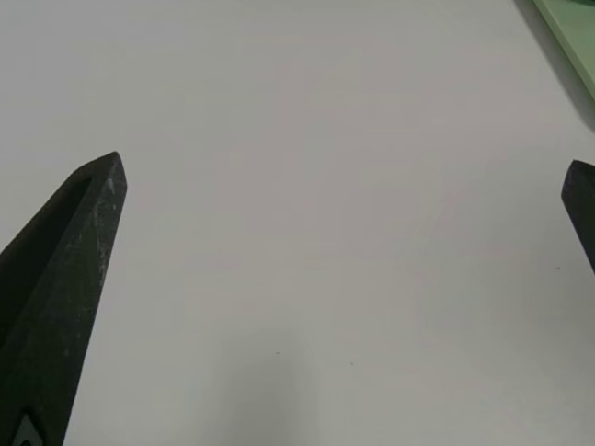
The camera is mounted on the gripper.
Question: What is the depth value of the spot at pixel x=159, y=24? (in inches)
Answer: 16.4 in

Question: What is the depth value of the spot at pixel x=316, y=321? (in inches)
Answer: 10.9 in

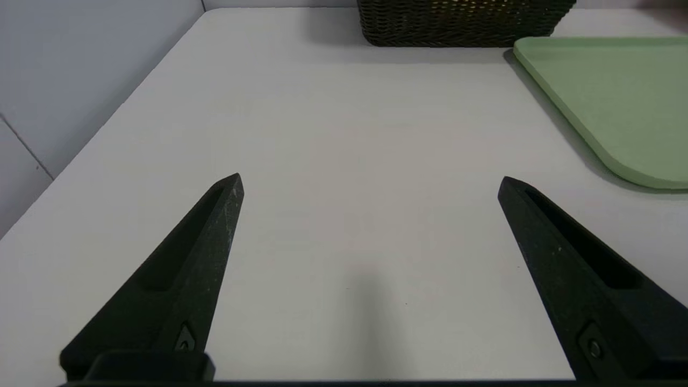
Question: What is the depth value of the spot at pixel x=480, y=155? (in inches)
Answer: 11.2 in

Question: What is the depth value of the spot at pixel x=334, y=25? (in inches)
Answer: 19.9 in

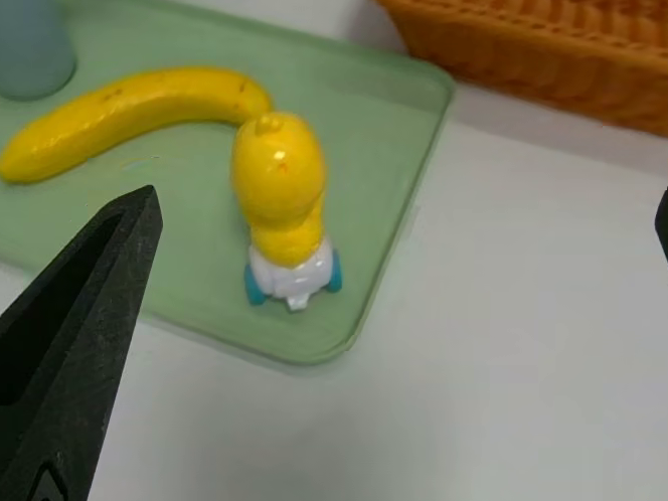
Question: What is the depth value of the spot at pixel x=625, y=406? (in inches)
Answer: 14.2 in

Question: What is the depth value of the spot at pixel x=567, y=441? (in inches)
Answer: 13.9 in

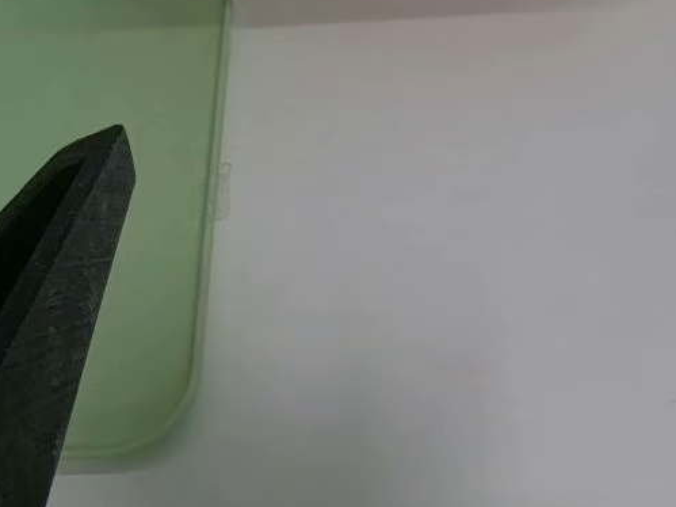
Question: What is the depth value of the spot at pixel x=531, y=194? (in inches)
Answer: 15.7 in

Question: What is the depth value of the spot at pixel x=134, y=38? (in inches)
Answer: 18.1 in

